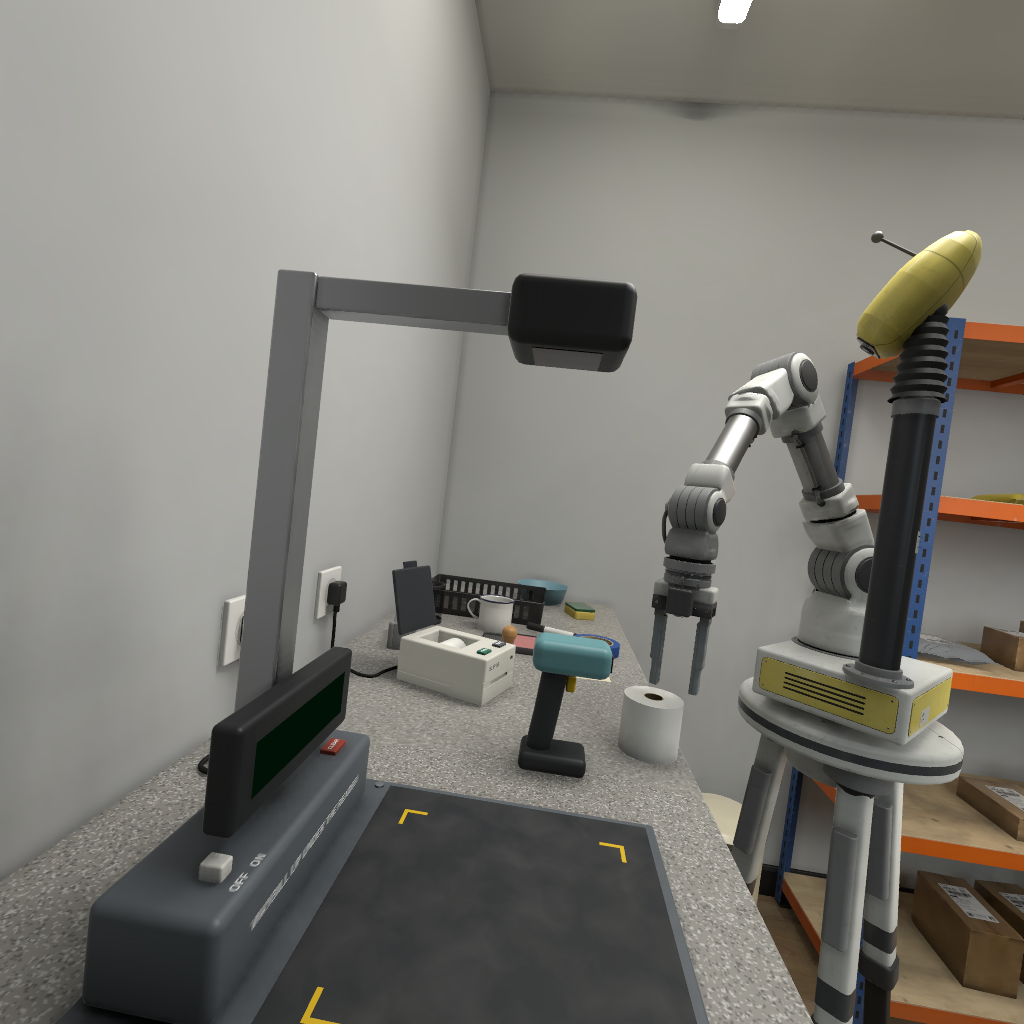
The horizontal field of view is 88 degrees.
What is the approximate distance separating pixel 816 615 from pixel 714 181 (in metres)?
1.53

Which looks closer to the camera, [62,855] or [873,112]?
[62,855]

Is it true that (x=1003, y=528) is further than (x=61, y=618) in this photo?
Yes

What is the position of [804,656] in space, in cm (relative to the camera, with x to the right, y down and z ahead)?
(48.6, 24.0, 88.0)

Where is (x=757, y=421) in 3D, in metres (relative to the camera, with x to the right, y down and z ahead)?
(0.373, -0.137, 0.804)

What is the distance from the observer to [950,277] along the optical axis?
72.7cm

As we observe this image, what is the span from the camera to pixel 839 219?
5.690ft

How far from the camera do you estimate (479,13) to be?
1.53 metres

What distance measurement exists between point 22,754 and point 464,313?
1.622 ft

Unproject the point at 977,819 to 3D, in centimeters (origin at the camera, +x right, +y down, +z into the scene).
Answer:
(126.3, 83.4, 143.7)

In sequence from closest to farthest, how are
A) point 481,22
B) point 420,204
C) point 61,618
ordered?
point 61,618 → point 420,204 → point 481,22

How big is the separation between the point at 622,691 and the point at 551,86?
1.92m

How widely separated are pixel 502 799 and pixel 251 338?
62.6cm

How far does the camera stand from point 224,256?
0.59 meters

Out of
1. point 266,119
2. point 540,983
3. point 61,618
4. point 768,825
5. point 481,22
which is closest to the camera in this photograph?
point 540,983

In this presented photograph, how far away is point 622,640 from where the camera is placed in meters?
1.37

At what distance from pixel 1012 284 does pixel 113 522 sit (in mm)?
2423

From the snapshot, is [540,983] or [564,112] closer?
[540,983]

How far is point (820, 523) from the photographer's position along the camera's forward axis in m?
0.94

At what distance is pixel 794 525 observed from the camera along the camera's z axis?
177.2 cm

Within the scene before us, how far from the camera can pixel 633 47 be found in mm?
1582

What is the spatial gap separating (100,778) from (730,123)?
2.28 meters

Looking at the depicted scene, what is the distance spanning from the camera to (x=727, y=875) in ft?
1.70
